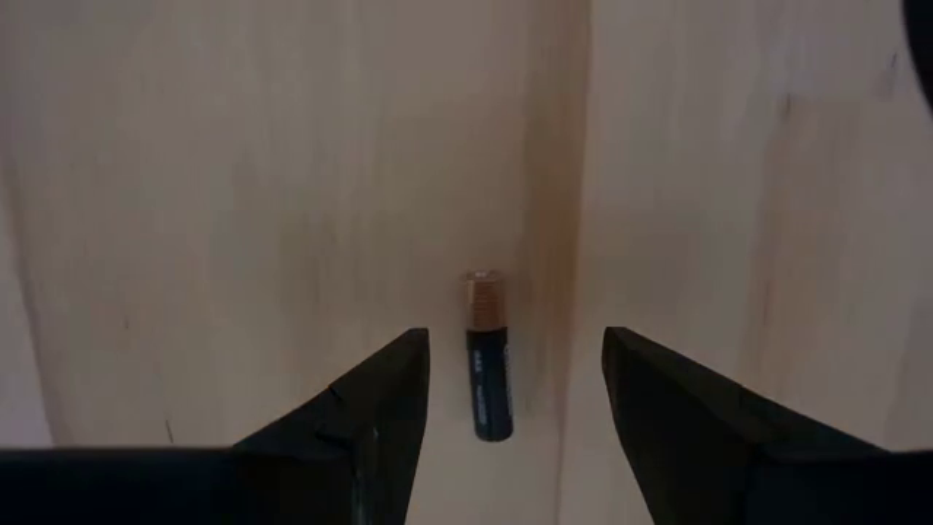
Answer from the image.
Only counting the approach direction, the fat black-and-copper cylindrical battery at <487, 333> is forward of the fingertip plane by 0.008 meters.
